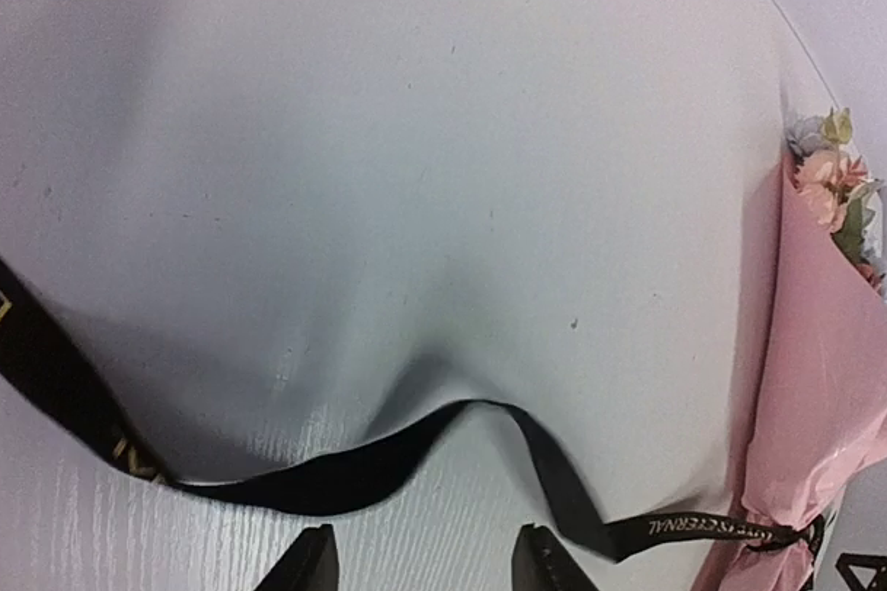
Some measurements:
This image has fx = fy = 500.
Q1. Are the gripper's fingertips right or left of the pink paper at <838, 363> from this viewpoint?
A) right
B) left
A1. B

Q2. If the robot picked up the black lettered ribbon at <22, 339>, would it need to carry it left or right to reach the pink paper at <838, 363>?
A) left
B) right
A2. B

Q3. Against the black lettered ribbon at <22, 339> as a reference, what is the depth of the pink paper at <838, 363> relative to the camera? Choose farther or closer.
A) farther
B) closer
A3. A

